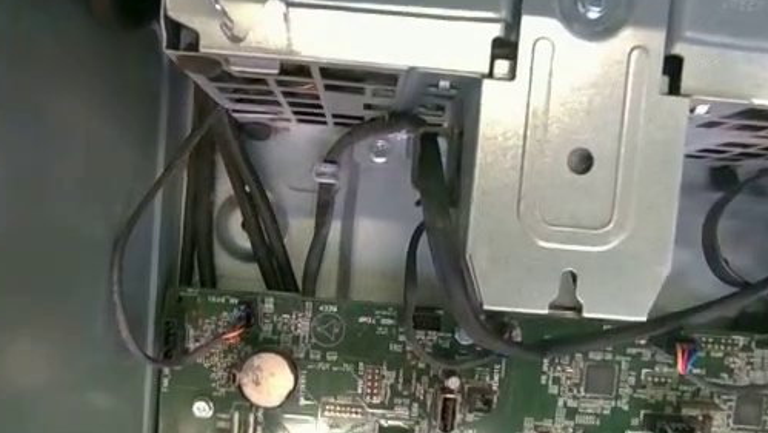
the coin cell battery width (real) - 2.3 cm
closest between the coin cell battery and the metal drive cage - The metal drive cage
